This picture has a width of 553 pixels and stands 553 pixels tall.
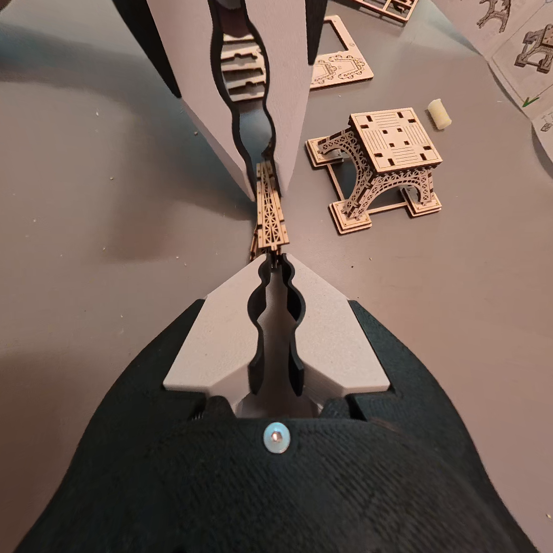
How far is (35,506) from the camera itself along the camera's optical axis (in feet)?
0.371

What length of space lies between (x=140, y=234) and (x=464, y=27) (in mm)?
366

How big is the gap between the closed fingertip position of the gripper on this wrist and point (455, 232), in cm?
13.9

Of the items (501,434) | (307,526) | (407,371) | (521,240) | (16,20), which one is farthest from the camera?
(16,20)

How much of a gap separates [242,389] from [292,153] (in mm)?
124

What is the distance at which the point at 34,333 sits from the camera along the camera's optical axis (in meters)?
0.135

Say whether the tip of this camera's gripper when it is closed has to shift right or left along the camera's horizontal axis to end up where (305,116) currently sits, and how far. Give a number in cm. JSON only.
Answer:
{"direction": "right", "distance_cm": 2.5}

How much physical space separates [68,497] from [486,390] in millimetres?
198

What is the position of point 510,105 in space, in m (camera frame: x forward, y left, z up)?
(0.219, -0.221, 0.161)

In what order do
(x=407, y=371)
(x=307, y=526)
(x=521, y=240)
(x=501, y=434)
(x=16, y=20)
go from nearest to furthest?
1. (x=307, y=526)
2. (x=407, y=371)
3. (x=501, y=434)
4. (x=521, y=240)
5. (x=16, y=20)

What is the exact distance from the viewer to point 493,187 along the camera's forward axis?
0.189m

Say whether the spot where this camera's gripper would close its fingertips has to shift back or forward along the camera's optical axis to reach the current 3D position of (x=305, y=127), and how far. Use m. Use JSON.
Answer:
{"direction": "forward", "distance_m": 0.042}

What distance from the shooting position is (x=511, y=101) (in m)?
0.221

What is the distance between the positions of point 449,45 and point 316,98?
0.166 m

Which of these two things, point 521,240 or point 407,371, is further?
point 521,240

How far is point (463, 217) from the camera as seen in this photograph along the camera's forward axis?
0.179 m

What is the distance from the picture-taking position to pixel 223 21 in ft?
0.440

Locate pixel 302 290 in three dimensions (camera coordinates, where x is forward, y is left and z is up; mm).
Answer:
(100, -11, -6)

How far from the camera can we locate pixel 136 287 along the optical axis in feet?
0.484

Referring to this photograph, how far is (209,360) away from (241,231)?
0.361 feet

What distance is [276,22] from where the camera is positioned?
9.9cm

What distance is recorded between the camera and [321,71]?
21.2 cm

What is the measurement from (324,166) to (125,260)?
0.161m

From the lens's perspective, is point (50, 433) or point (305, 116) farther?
point (305, 116)

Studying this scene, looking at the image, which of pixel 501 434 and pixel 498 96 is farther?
pixel 498 96

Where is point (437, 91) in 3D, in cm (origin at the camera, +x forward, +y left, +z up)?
(21.8, -15.1, 17.4)

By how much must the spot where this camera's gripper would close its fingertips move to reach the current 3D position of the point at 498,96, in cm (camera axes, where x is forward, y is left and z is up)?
(6.9, -21.1, 15.7)
